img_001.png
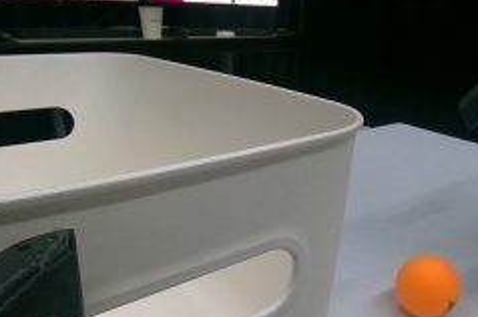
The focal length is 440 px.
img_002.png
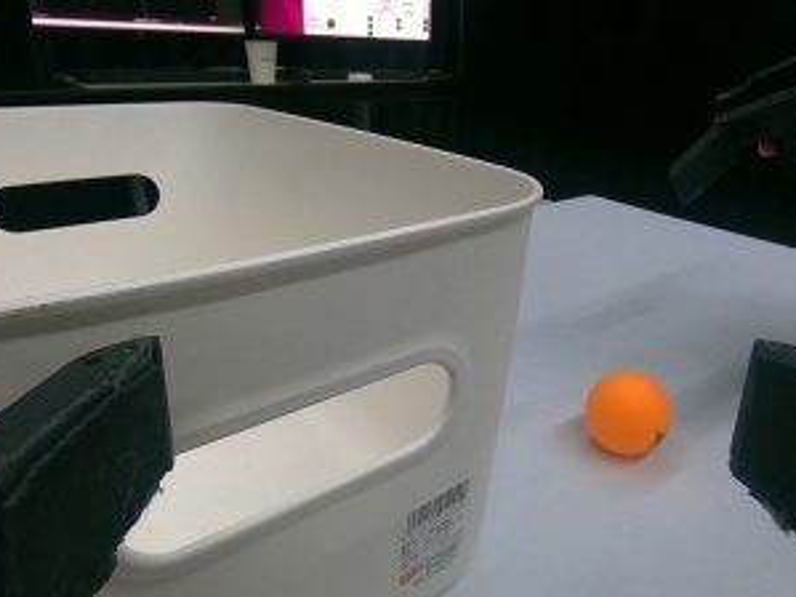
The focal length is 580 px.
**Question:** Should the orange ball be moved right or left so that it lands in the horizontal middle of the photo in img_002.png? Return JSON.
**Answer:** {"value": "left"}

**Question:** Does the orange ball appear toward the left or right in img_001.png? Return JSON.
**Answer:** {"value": "right"}

